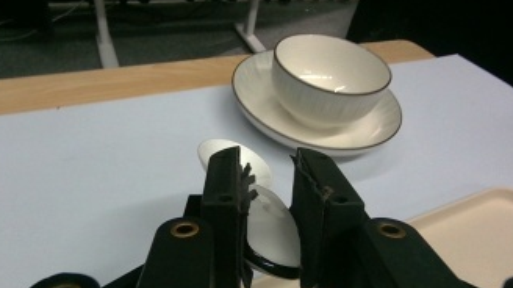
> I'm curious how wide the white bowl at x=332, y=77 is.
0.111 m.
> Of the two, the spoon at x=271, y=252 and the white saucer at x=349, y=140, which one is farther back?
The white saucer.
> Tell me the distance from the viewpoint to the white bowl at x=332, y=77.
0.373 m.
